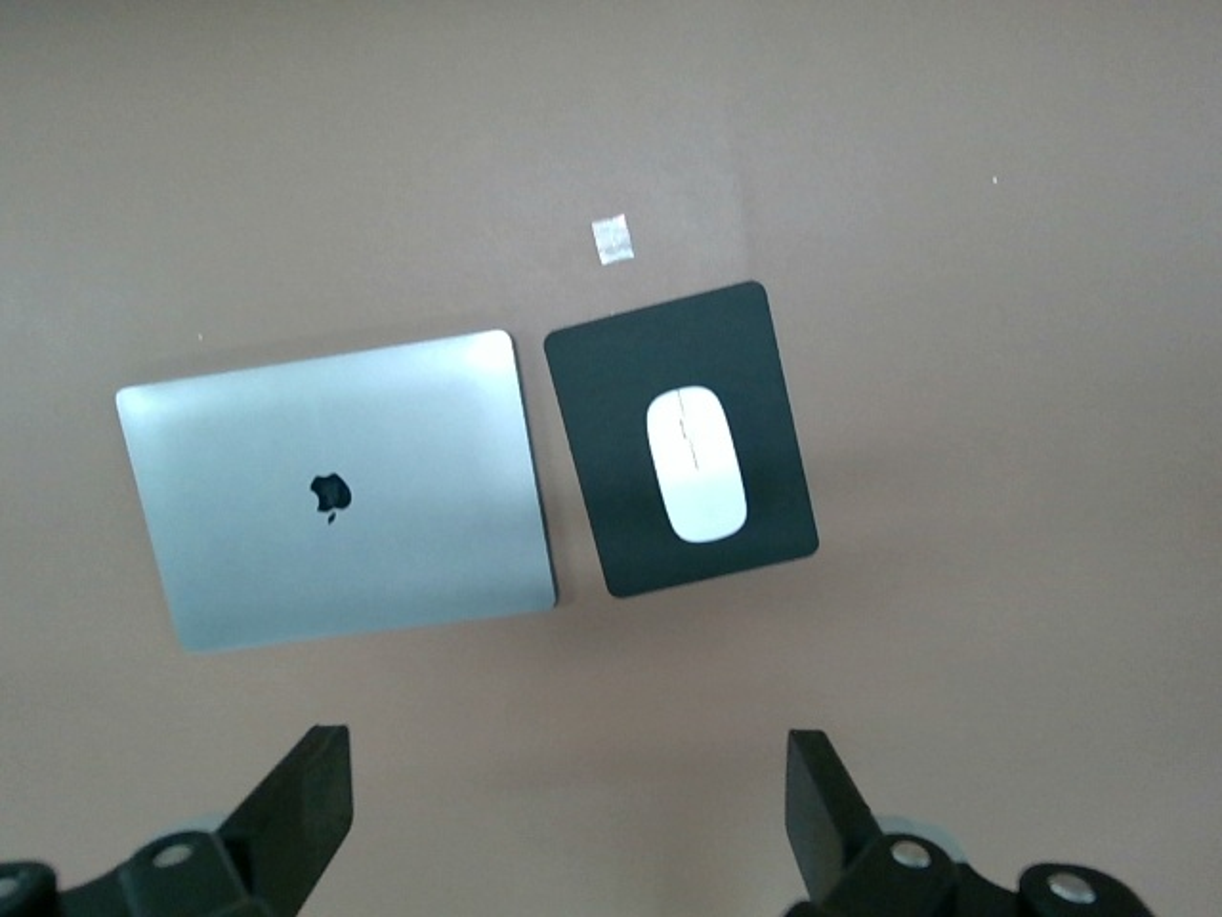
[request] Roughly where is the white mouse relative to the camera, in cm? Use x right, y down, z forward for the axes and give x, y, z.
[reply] 5.9, 0.4, 54.5
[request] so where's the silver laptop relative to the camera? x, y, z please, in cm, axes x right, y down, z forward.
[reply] -19.9, 1.9, 55.1
